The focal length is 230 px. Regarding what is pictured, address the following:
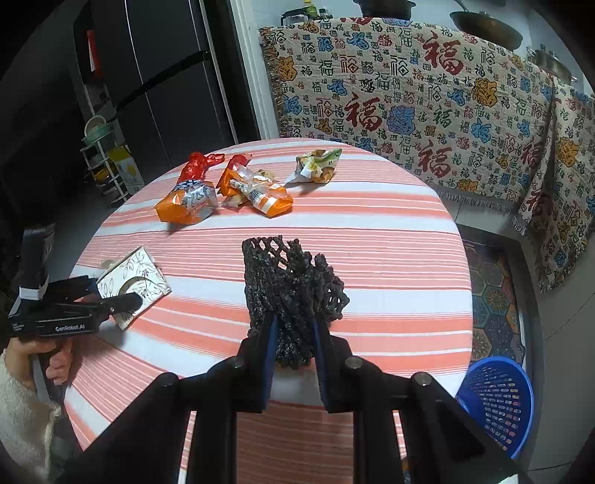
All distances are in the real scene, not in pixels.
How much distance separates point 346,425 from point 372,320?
0.294ft

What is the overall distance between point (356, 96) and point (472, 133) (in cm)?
37.5

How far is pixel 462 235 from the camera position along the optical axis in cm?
76.7

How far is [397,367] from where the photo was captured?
15.0 centimetres

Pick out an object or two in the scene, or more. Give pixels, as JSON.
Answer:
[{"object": "blue basket", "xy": [495, 406]}, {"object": "black mesh net", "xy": [294, 283]}]

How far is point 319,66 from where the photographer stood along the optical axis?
49.9 centimetres

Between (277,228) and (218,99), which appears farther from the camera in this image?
(218,99)

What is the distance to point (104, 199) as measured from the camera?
1.552 meters

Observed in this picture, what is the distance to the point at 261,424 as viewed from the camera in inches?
5.29

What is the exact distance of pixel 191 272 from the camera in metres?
0.247

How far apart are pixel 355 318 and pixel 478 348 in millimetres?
648

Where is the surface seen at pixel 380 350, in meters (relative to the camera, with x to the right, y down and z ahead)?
(0.069, 0.074, 0.162)

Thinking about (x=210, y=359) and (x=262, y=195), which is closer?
(x=210, y=359)

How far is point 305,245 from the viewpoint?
9.89 inches

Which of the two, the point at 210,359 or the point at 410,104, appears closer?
the point at 210,359

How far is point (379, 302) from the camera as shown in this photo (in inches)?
7.55

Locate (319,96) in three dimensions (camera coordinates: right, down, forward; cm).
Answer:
(8.2, -49.6, 58.2)

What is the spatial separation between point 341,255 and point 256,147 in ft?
1.251
